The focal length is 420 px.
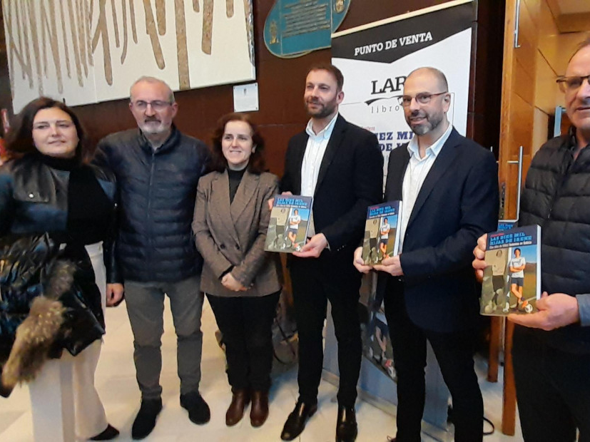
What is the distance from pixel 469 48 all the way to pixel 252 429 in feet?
6.64

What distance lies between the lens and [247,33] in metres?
3.23

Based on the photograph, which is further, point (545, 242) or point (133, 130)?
point (133, 130)

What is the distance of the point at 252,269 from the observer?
185 centimetres

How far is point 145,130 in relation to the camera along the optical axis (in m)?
1.87

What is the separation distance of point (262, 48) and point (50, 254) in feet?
7.61

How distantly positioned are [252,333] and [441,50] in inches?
62.4

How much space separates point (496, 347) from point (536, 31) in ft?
5.86

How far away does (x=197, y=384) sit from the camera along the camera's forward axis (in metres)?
2.18

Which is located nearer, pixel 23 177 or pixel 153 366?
pixel 23 177

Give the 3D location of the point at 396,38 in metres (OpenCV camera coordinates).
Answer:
(0.49, -0.89, 2.01)

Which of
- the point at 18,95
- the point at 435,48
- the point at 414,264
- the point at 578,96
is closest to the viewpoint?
the point at 578,96

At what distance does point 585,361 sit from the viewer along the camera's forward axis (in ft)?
3.33

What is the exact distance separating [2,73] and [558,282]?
715 centimetres

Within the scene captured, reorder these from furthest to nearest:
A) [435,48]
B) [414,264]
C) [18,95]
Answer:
[18,95], [435,48], [414,264]

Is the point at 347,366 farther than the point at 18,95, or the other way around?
the point at 18,95

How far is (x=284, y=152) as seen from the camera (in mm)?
3257

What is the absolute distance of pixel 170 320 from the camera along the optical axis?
3.50 metres

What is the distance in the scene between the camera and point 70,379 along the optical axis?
168 centimetres

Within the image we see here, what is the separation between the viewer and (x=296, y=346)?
98.7 inches

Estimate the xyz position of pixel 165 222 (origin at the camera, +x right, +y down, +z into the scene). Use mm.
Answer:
(-579, 5, 1900)

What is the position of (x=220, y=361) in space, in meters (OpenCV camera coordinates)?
(-0.49, 0.93, 2.78)

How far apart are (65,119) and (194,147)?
1.74ft
